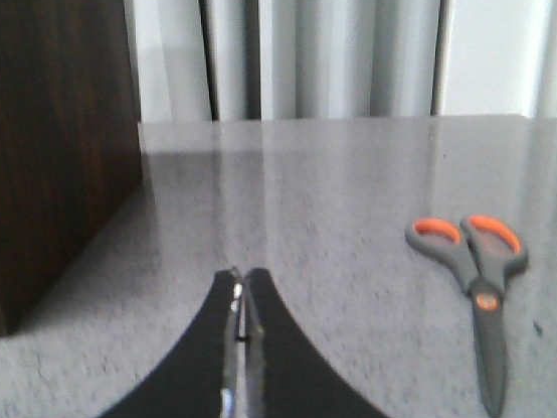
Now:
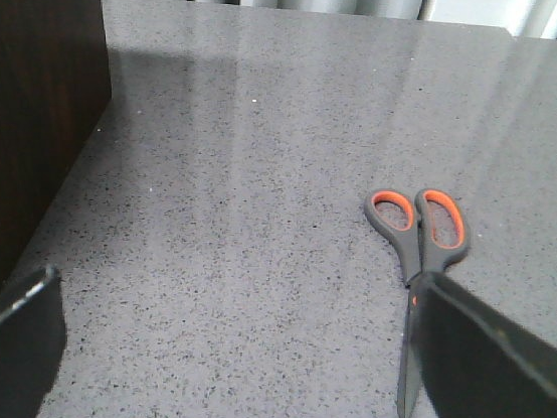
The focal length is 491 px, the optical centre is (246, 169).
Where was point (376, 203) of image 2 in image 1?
[418, 231]
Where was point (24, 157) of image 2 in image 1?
[55, 187]
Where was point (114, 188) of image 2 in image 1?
[142, 240]
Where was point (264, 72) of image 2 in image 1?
[288, 156]
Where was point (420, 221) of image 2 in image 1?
[469, 238]
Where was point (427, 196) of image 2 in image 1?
[472, 220]
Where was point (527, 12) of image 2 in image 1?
[535, 96]
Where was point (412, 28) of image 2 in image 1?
[428, 121]
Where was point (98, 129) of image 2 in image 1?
[128, 201]
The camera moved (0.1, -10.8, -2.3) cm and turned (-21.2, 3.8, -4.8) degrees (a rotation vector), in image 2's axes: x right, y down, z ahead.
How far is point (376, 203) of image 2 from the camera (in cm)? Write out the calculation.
Same point in image 1: (418, 231)
Lens distortion: small
Corrected for the turn = (418, 231) rotated by (21.2, -3.8, 4.8) degrees = (386, 60)
Shift in y = 60 - 203 = -143 px
Pixels from centre = 60 - 169 = -109 px
Depth = (focal length · move down - pixels from centre · move ahead) / shift = (491 · (-10.8) - (-109) · (-2.3)) / (-143) = (-5302.8 - 250.7) / (-143) = -5553.5 / (-143) = 38.8 cm
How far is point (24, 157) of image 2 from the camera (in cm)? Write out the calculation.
Same point in image 1: (55, 187)
Lens distortion: small
Corrected for the turn = (55, 187) rotated by (21.2, -3.8, 4.8) degrees = (9, -23)
Shift in y = -23 - 157 = -180 px
Pixels from centre = -23 - 169 = -192 px
Depth = (focal length · move down - pixels from centre · move ahead) / shift = (491 · (-10.8) - (-192) · (-2.3)) / (-180) = (-5302.8 - 441.6) / (-180) = -5744.4 / (-180) = 31.9 cm
